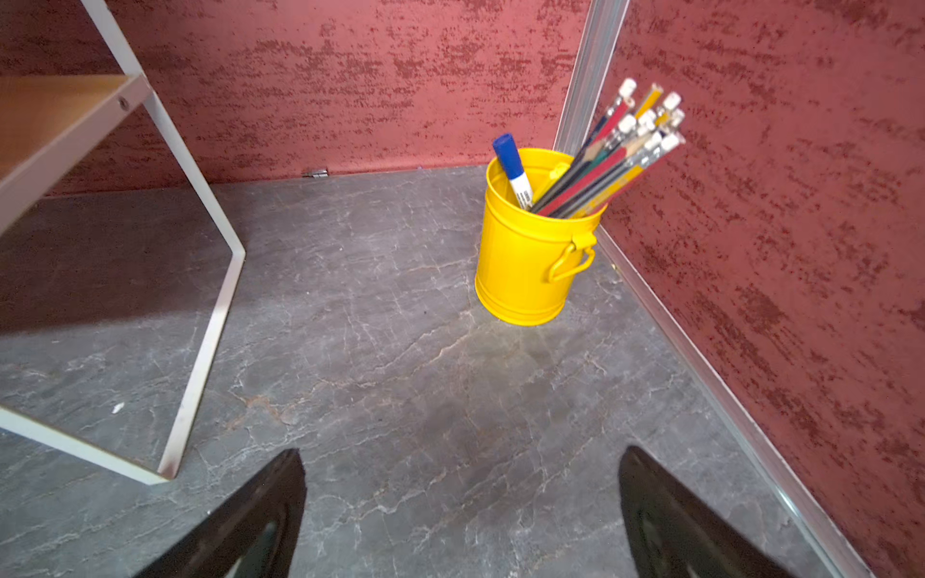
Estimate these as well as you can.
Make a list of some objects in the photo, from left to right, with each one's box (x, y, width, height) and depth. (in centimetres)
- yellow metal bucket: [475, 149, 128, 177], 25.1 cm
- blue marker: [493, 133, 40, 77], 25.4 cm
- pencil: [529, 141, 76, 73], 18.6 cm
- pencil: [538, 139, 108, 78], 17.7 cm
- pencil: [549, 132, 113, 86], 17.1 cm
- pencil: [566, 133, 118, 85], 20.1 cm
- pencil: [580, 115, 57, 63], 17.7 cm
- pencil: [584, 78, 52, 68], 18.2 cm
- pencil: [655, 92, 26, 35], 18.1 cm

